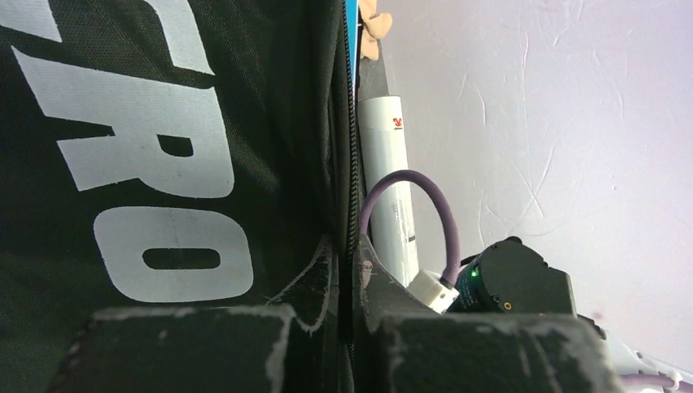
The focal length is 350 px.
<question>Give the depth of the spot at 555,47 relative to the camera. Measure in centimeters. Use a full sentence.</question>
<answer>The camera sees the spot at 555,47 at a depth of 57.8 centimeters.</answer>
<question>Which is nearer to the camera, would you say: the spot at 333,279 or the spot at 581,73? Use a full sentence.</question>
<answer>Between the spot at 333,279 and the spot at 581,73, the lens is nearest to the spot at 333,279.</answer>
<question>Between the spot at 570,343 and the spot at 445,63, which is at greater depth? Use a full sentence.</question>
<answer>Of the spot at 570,343 and the spot at 445,63, the one farther from the camera is the spot at 445,63.</answer>
